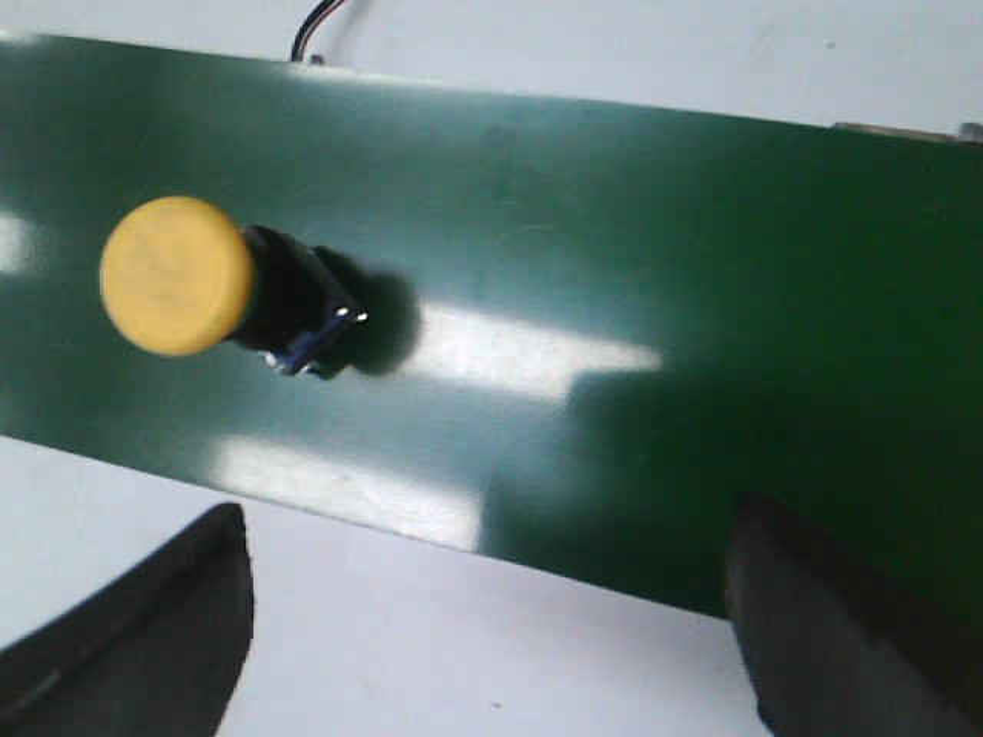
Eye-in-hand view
Say whether I should move up or down, in my camera's view, to point at the yellow button. up
How much further along its pointing direction must the tool tip go to reach the level of the yellow button? I need it in cm. Leave out the unit. 2.7
Check whether the yellow button lies right of the TCP. No.
